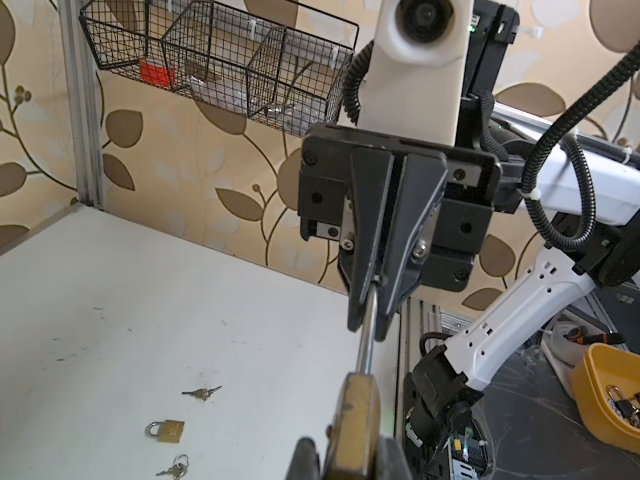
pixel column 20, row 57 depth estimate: 67 cm.
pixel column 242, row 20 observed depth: 64 cm.
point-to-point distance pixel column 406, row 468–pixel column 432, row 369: 47 cm.
